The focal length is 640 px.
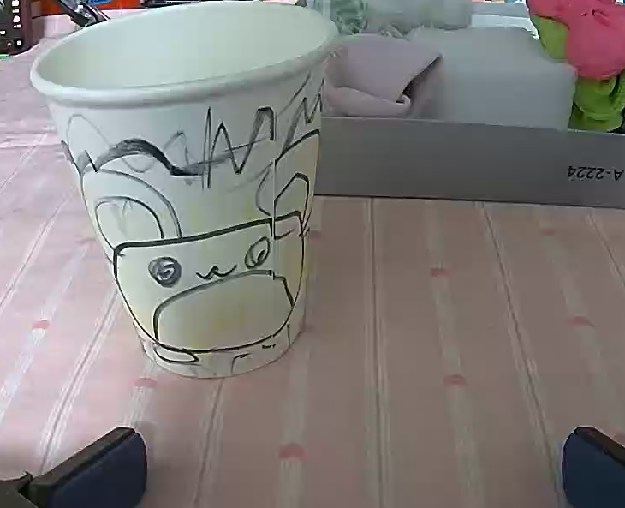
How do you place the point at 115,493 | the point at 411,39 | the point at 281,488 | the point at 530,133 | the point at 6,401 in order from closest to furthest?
the point at 115,493, the point at 281,488, the point at 6,401, the point at 530,133, the point at 411,39

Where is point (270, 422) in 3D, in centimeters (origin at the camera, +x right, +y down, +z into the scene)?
(-1.1, 4.4, 16.4)

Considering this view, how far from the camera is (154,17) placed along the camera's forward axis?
6.90 inches

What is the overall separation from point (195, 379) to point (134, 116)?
8.2cm

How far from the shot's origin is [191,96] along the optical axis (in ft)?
0.407

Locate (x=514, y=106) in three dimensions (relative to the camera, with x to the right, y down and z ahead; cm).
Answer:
(8.2, -6.1, 24.7)

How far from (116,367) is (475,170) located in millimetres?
149

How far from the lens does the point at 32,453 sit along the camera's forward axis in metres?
0.155

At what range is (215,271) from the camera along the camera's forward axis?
0.155 meters

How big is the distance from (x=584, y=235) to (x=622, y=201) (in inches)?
1.09

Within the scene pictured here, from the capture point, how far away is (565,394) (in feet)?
0.541

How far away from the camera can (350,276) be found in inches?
8.40

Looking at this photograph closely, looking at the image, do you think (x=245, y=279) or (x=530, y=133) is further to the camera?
(x=530, y=133)

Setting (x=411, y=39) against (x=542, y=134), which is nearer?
(x=542, y=134)

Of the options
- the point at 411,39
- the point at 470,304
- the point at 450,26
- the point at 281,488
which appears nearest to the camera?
the point at 281,488

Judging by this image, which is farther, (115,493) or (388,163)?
(388,163)

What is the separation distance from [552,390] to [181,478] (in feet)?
0.336

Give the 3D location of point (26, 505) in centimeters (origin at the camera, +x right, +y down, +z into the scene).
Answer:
(-4.3, 3.6, 8.3)

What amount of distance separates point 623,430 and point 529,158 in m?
0.116

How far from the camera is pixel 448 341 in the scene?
0.186 metres

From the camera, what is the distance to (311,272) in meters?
0.215

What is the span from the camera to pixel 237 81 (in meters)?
0.124

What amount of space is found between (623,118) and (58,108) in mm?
254
